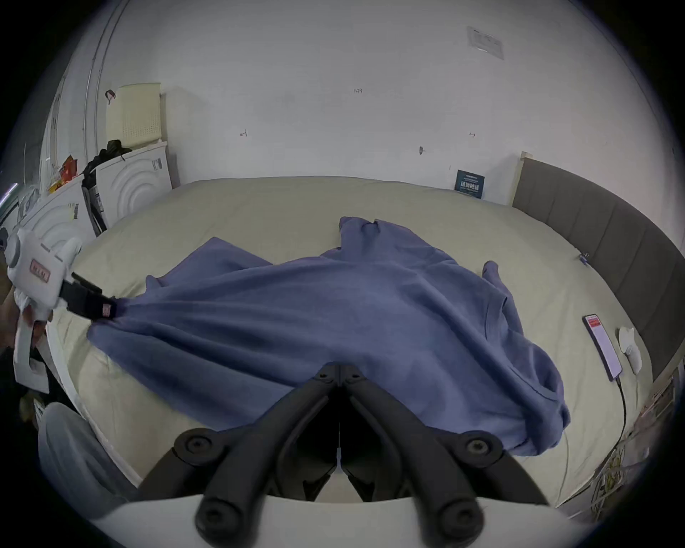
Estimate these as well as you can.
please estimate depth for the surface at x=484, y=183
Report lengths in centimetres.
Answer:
87.5 centimetres
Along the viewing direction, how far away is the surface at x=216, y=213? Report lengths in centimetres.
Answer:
49.7 centimetres
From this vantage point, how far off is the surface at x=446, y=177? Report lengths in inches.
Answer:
35.7 inches
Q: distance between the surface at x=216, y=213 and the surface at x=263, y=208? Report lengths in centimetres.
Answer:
15.1 centimetres
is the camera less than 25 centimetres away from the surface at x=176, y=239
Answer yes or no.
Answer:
no
